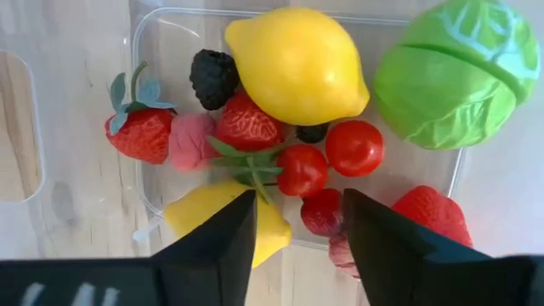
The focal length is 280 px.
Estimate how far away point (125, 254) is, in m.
0.18
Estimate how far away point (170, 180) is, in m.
0.16
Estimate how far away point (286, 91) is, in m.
0.10
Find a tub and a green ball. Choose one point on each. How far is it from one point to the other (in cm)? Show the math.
Tub: at (140, 51), depth ≈ 14.9 cm
Green ball: at (455, 77), depth ≈ 8.9 cm
Offset in the image plane ≈ 13.5 cm
Depth offset = 14.9 - 8.9 = 6.0 cm
Distance = sqrt(offset in the image plane^2 + depth offset^2) = sqrt(13.5^2 + 6.0^2) = 14.8 cm
